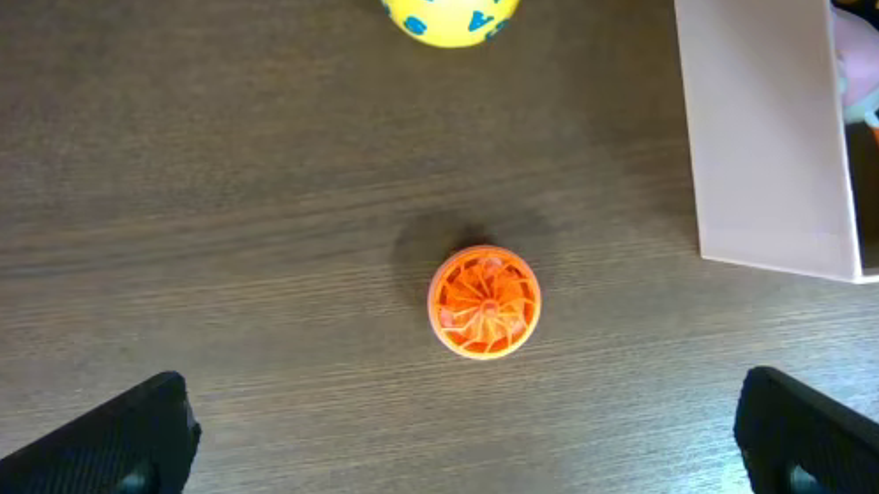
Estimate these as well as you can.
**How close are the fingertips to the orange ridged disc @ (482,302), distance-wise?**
0.163 m

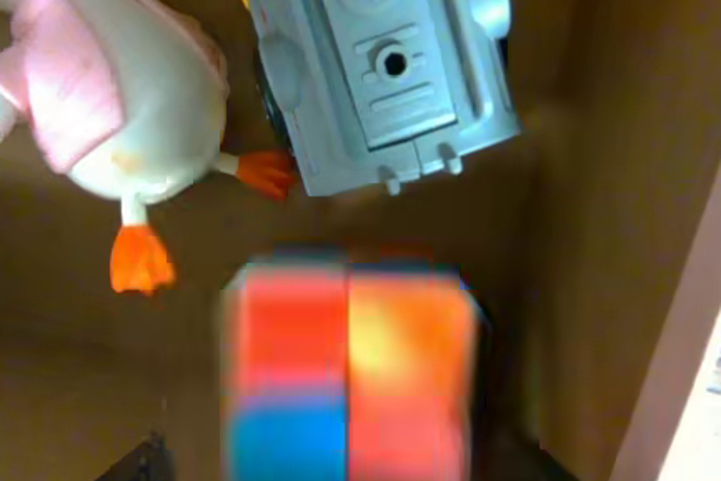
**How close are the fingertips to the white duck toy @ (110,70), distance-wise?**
0.102 m

